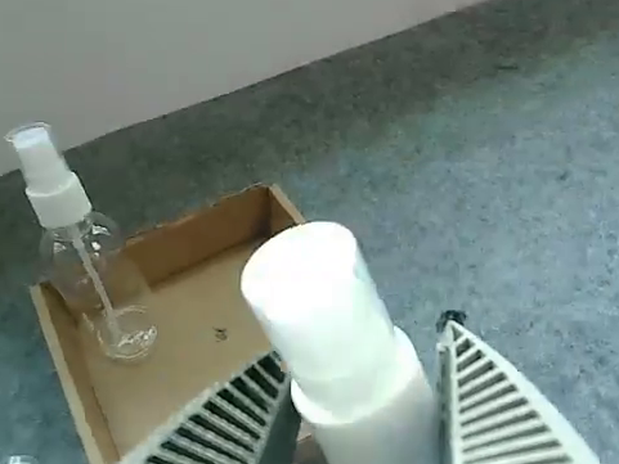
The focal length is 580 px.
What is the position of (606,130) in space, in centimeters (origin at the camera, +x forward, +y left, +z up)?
(45.4, -23.3, 8.0)

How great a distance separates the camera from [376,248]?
1.264 ft

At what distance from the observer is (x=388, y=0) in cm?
52.2

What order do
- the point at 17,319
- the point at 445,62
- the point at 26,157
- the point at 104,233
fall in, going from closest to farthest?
the point at 26,157 < the point at 104,233 < the point at 17,319 < the point at 445,62

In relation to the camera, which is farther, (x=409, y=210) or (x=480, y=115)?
(x=480, y=115)

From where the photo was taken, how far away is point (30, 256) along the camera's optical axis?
15.36 inches

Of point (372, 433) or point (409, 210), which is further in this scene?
point (409, 210)

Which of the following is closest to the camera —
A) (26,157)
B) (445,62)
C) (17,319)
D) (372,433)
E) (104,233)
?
(372,433)

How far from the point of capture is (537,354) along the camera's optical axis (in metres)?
0.330

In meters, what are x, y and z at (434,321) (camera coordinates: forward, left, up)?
(0.347, -0.075, -0.054)

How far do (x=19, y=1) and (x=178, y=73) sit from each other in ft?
0.391

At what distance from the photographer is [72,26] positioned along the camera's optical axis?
0.403m

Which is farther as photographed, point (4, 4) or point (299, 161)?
point (299, 161)

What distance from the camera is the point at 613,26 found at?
1.801ft

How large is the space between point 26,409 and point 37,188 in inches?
5.54

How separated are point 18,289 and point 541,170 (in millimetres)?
367

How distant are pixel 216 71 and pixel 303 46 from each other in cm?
8.0

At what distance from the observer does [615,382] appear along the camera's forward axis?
317 mm

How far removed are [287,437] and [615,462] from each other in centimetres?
25.2

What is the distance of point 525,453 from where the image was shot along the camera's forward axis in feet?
0.289

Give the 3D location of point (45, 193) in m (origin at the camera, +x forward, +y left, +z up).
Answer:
(0.252, 0.111, 0.016)

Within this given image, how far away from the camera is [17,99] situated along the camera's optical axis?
1.359ft

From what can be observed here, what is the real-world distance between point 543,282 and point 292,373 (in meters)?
0.296
